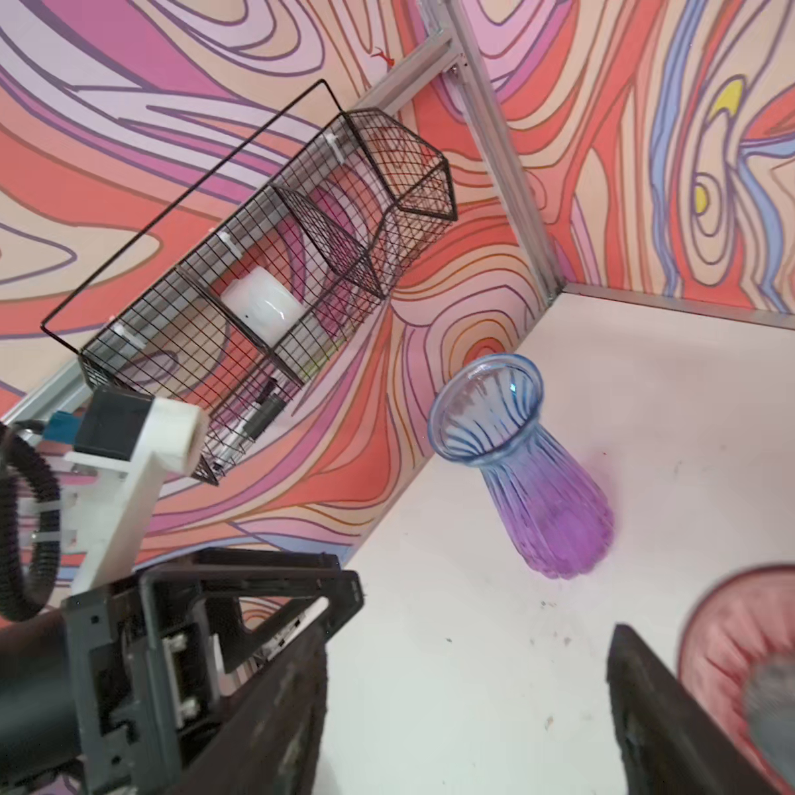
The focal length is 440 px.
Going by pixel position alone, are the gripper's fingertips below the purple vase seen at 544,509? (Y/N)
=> Y
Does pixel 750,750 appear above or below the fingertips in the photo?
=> below
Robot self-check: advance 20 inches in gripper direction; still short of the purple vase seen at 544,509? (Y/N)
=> N
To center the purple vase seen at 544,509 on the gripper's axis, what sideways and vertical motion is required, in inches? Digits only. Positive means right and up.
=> (3.1, -6.9)
